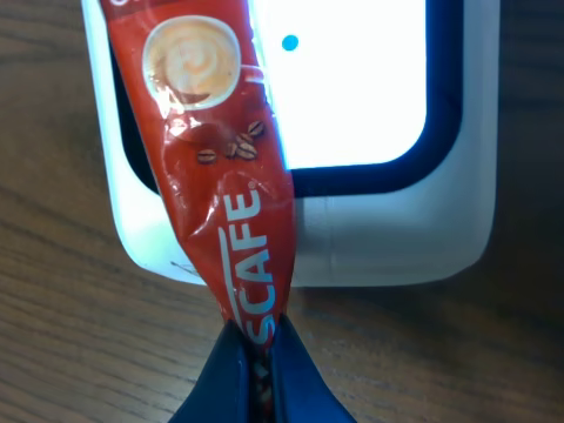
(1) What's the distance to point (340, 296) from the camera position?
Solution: The distance between the lens and point (340, 296) is 0.141 meters.
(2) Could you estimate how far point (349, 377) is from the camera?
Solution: Point (349, 377) lies at roughly 0.137 meters from the camera.
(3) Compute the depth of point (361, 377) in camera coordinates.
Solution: Point (361, 377) sits 0.137 meters from the camera.
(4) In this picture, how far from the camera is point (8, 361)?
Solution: The depth at point (8, 361) is 0.156 meters.
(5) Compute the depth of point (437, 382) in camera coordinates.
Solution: Point (437, 382) has a depth from the camera of 0.133 meters.
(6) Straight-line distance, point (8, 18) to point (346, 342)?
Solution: As the crow flies, point (8, 18) to point (346, 342) is 0.219 meters.
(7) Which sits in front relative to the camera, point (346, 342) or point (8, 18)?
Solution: Weighing point (346, 342) against point (8, 18) for camera distance, the nearer is point (346, 342).
